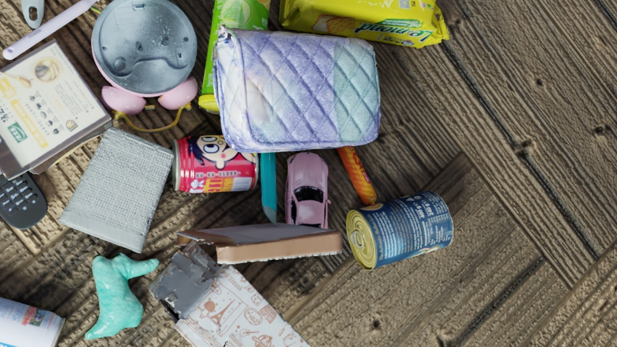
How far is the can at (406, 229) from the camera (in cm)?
72.2
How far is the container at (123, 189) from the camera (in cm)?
64.3
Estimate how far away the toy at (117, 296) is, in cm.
65.8
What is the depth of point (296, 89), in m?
0.62
